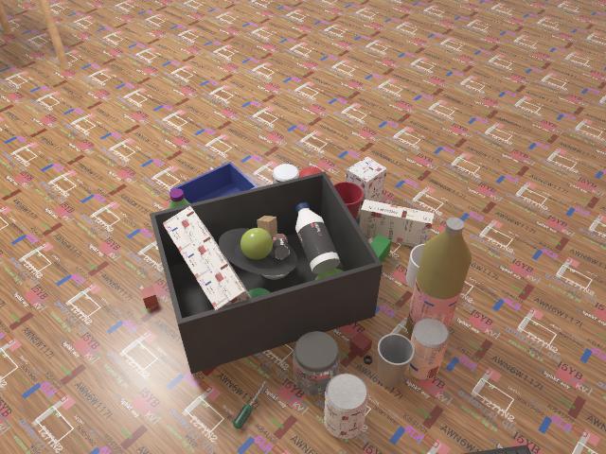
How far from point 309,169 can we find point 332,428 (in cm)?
67.3

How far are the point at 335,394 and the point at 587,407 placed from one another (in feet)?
1.625

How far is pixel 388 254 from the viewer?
1.340 m

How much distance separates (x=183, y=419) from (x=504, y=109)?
1.332m

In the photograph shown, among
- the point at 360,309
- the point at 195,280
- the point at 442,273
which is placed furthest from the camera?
the point at 195,280

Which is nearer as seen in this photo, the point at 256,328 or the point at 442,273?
the point at 442,273

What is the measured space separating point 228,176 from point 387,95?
646 millimetres

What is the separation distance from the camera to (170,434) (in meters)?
1.030

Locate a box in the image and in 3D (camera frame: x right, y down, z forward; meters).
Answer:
(205,259), at (-0.181, 0.061, 1.056)

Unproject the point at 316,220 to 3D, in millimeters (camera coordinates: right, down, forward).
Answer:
(29, -13, 1189)

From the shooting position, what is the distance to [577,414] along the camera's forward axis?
1.057 meters

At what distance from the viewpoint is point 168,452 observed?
100.7 centimetres

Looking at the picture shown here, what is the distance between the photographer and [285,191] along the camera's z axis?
1.277 m

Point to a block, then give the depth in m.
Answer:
(360,344), 1.128 m

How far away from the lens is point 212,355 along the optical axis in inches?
43.25

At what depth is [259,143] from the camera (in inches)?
64.84

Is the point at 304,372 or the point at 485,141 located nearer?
the point at 304,372

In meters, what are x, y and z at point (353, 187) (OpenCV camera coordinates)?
(0.124, -0.096, 1.386)

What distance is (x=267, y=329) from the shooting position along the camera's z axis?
1.105 meters
